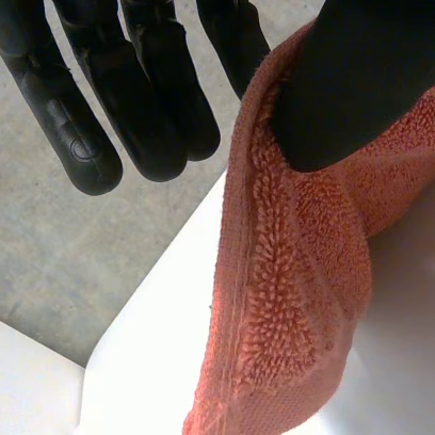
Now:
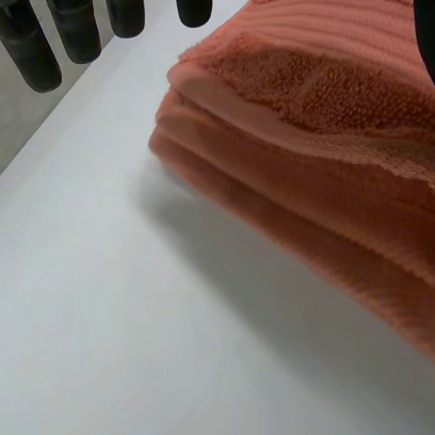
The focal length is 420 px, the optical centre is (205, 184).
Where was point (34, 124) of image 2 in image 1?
[214, 174]
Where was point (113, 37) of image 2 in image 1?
hidden
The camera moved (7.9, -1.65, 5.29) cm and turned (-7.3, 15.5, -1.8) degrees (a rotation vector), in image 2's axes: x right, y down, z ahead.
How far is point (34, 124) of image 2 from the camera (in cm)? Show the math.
Match in image 1: (214, 174)
Lens distortion: small
With the camera's turn undone = (214, 174) rotated by (7.3, -15.5, 1.8) degrees = (99, 117)
Shift in x = 99 - 34 = 65 px
Pixels from centre = 99 - 205 = -106 px
Depth = (focal length * move right - pixels from centre * move ahead) / shift = (420 * 7.9 - (-106) * 5.29) / 65 = (3318 - (-560.74)) / 65 = 3878.74 / 65 = 59.7 cm
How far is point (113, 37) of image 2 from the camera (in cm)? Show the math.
Match in image 1: hidden, so can't triangulate
Estimated depth: about 59.8 cm
